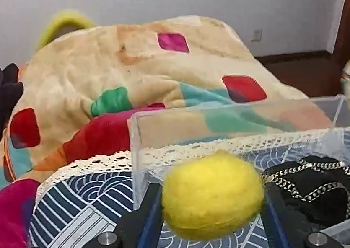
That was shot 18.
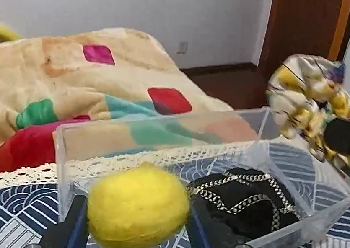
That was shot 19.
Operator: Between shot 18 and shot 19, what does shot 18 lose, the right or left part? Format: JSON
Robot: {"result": "right"}
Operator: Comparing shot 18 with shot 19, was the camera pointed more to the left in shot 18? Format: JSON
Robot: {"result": "yes"}
